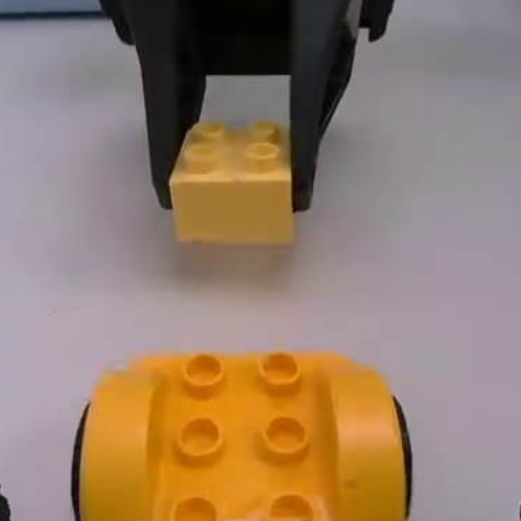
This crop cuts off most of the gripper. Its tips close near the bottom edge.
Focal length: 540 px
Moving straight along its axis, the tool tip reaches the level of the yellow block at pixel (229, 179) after 0.069 meters.
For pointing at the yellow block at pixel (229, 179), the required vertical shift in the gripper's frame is up.
